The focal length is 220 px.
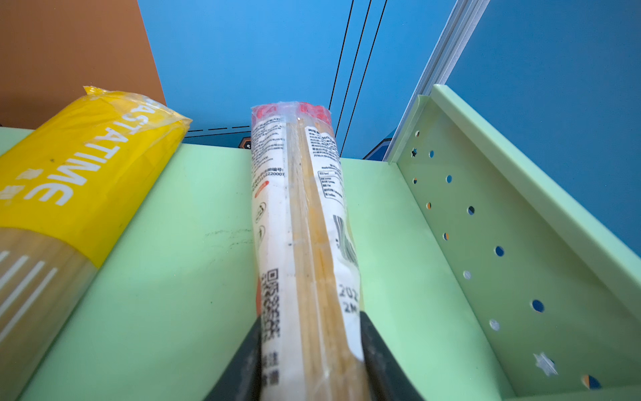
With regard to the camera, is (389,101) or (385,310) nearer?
(385,310)

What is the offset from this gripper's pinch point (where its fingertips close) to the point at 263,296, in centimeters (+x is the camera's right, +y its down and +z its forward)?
(-1.6, -1.9, -1.8)

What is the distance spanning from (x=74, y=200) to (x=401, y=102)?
655 millimetres

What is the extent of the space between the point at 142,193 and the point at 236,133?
0.336 meters

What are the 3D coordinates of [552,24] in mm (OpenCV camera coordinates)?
(403, -269, 377)

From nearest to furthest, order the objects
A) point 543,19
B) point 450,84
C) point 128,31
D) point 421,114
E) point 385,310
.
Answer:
point 385,310 < point 421,114 < point 128,31 < point 543,19 < point 450,84

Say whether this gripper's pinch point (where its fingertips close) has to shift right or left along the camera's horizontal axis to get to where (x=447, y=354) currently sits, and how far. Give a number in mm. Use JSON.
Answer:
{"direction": "right", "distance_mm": 79}

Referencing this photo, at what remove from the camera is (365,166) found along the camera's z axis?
23.4cm

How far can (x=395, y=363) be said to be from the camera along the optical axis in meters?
0.066

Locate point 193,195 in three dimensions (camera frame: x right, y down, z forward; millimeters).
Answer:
(-91, -1, 172)

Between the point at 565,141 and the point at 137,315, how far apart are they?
611 mm

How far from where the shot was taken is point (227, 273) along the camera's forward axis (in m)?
0.139

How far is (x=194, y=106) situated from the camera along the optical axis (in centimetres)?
39.8

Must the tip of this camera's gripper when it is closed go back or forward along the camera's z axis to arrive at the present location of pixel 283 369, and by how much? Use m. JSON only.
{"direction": "back", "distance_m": 0.031}

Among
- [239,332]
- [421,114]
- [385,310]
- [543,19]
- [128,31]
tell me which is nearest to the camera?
[239,332]

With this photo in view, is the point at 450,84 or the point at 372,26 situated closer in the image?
the point at 372,26

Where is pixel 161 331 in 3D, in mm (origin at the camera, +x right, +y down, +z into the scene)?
(-77, 65, 114)

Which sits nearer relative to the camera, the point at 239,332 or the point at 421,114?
the point at 239,332

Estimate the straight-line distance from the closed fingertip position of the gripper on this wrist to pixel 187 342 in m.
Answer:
0.068

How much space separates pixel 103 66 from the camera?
30.9cm

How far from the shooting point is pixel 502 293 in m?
0.132

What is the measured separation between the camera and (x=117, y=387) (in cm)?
9.8

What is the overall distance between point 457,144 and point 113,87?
0.447 metres

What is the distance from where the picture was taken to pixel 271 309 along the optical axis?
0.072 metres

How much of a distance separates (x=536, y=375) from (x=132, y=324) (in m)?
0.207

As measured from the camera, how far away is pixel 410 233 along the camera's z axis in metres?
0.187

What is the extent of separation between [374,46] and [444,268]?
452 mm
